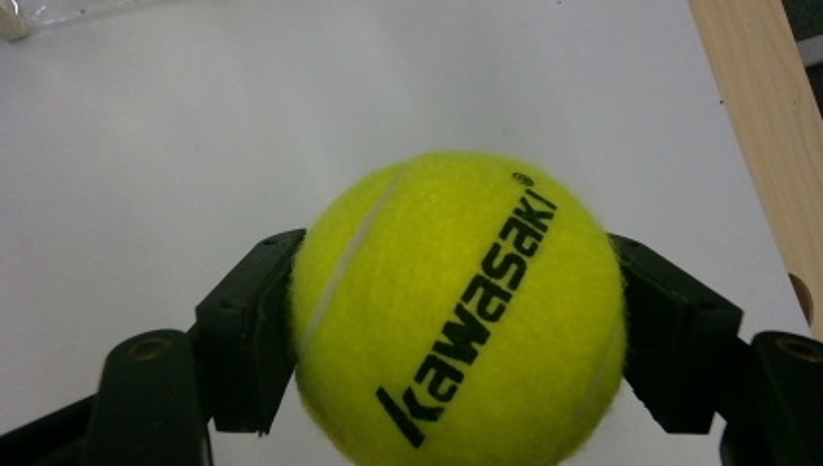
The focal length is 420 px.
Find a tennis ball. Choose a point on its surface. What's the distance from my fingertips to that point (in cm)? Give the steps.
Where the fingertips would meet: pixel (444, 257), depth ≈ 11.2 cm
Tennis ball: pixel (459, 331), depth ≈ 6.3 cm
Ahead = object depth − fingertip depth = 6.3 − 11.2 = -4.9 cm
Right of the fingertips ≈ -0.2 cm
Down from the fingertips ≈ 0.8 cm
Distance = √(ahead² + right² + down²) = √((-4.9)² + (-0.2)² + 0.8²) = 5.0 cm
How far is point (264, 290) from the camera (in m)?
0.07
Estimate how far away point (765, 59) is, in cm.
29.0
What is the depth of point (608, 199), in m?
0.25
